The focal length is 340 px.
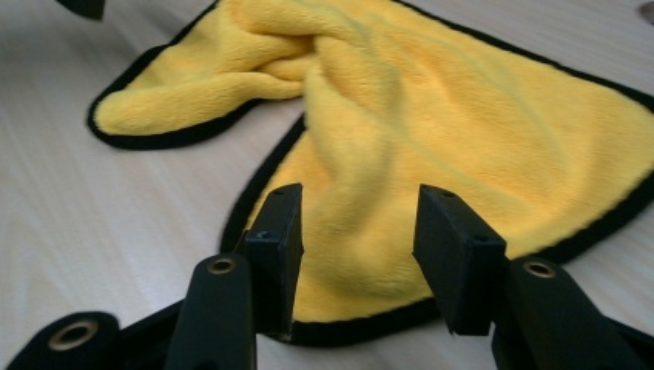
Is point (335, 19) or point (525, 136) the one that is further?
point (335, 19)

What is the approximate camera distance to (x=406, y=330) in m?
0.14

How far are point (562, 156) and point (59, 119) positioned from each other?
1.026 feet

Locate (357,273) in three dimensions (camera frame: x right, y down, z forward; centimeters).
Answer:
(1.3, 3.9, 14.8)

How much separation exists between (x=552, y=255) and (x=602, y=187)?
5.1 centimetres

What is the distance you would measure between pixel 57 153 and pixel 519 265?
0.25m

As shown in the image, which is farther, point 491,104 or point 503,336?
point 491,104

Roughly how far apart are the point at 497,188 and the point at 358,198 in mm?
76

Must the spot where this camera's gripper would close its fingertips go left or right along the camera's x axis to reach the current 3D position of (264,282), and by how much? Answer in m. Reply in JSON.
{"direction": "left", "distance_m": 0.022}

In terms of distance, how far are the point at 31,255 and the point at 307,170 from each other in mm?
145

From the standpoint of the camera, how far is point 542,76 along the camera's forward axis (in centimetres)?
22.2

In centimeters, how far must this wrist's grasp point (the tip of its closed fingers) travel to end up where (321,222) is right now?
4.9

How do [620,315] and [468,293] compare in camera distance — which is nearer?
[468,293]

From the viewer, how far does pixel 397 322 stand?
141mm

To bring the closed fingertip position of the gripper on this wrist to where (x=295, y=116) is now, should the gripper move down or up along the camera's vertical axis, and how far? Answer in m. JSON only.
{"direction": "up", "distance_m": 0.051}

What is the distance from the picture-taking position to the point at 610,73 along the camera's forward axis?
22.7 cm

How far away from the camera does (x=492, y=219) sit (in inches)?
6.53

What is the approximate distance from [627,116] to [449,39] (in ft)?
0.40

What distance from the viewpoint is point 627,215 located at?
0.17m

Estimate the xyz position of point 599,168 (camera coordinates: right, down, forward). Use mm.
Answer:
(145, -8, 177)

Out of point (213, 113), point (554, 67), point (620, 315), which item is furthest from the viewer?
point (554, 67)

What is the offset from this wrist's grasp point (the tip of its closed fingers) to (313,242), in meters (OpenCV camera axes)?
(-0.015, 0.020, 0.042)

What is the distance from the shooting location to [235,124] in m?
0.21

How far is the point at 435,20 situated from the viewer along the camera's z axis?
268mm

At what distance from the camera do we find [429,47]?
231mm

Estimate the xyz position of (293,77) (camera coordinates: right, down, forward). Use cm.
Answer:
(-2.2, -7.2, 22.5)

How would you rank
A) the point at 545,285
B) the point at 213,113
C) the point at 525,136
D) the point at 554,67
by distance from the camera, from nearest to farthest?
the point at 545,285
the point at 525,136
the point at 213,113
the point at 554,67
